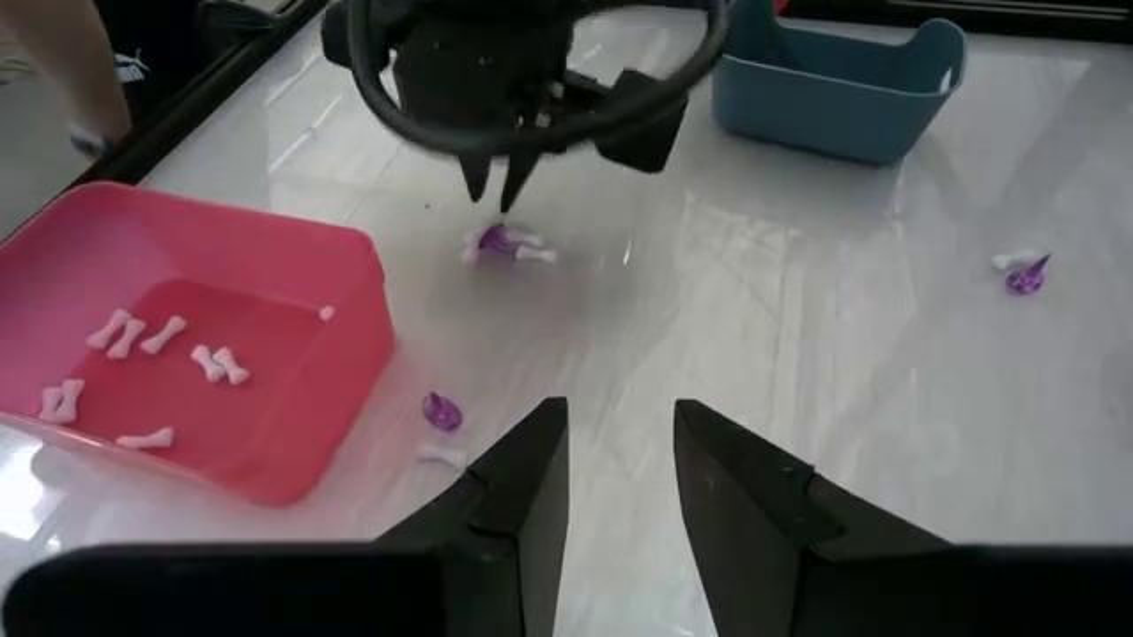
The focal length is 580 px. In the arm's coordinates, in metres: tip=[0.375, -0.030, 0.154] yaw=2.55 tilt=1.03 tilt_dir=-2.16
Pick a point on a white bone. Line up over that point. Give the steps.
White bone: pixel (151, 345)
Where the gripper would land: (603, 614)
Gap right in the picture ≈ -0.241 m
Gap up in the picture ≈ 0.132 m
Picture right, in the arm's axes = (cos(yaw), sin(yaw)) = (cos(2.55), sin(2.55)) = (-0.830, 0.558)
Picture up, in the arm's axes = (-sin(yaw), cos(yaw)) = (-0.558, -0.830)
Move = gap right × picture right + gap up × picture up = -0.241 × (-0.830, 0.558) + 0.132 × (-0.558, -0.830) = (0.126, -0.244) m
Goal = tip + move = (0.375, -0.030) + (0.126, -0.244) = (0.501, -0.274) m
Length of the move = √(0.126² + (-0.244)²) = 0.275 m
Lined up to begin with (within 0.02 m)? 0.275 ≥ 0.02, so no
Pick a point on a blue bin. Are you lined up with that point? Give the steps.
Blue bin: pixel (840, 96)
Where the gripper would land: (603, 614)
Gap right in the picture ≈ 0.154 m
Gap up in the picture ≈ 0.275 m
Picture right, in the arm's axes = (cos(yaw), sin(yaw)) = (cos(2.55), sin(2.55)) = (-0.830, 0.558)
Picture up, in the arm's axes = (-sin(yaw), cos(yaw)) = (-0.558, -0.830)
Move = gap right × picture right + gap up × picture up = 0.154 × (-0.830, 0.558) + 0.275 × (-0.558, -0.830) = (-0.281, -0.142) m
Goal = tip + move = (0.375, -0.030) + (-0.281, -0.142) = (0.094, -0.172) m
Length of the move = √((-0.281)² + (-0.142)²) = 0.315 m
Lined up (within 0.02 m)? 0.315 ≥ 0.02, so no
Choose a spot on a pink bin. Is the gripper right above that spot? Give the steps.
Pink bin: pixel (160, 255)
Where the gripper would land: (603, 614)
Gap right in the picture ≈ -0.254 m
Gap up in the picture ≈ 0.187 m
Picture right, in the arm's axes = (cos(yaw), sin(yaw)) = (cos(2.55), sin(2.55)) = (-0.830, 0.558)
Picture up, in the arm's axes = (-sin(yaw), cos(yaw)) = (-0.558, -0.830)
Move = gap right × picture right + gap up × picture up = -0.254 × (-0.830, 0.558) + 0.187 × (-0.558, -0.830) = (0.106, -0.297) m
Goal = tip + move = (0.375, -0.030) + (0.106, -0.297) = (0.481, -0.327) m
Length of the move = √(0.106² + (-0.297)²) = 0.315 m
Lined up (within 0.02 m)? 0.315 ≥ 0.02, so no
